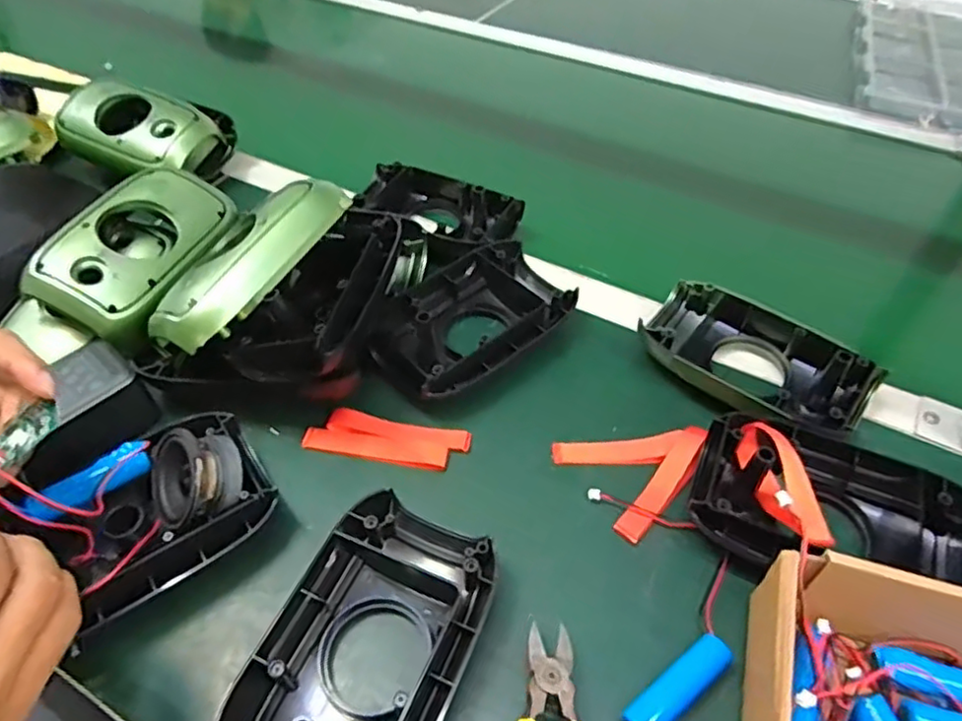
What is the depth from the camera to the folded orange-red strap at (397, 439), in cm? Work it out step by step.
Edges: (319, 427), (464, 452)
Physical size across the view ≈ 10.1 cm
Size in the image = √((464 − 319)² + (452 − 427)²) = 147 px
Focal length ≈ 640 px
Depth = focal length × physical size ÷ size in the image = 640 × 10.1 ÷ 147 = 44.0 cm
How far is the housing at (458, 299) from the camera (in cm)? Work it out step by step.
Edges: (409, 395), (577, 289)
Physical size across the view ≈ 15.4 cm
Size in the image = √((577 − 409)² + (395 − 289)²) = 199 px
Depth = focal length × physical size ÷ size in the image = 640 × 15.4 ÷ 199 = 49.5 cm
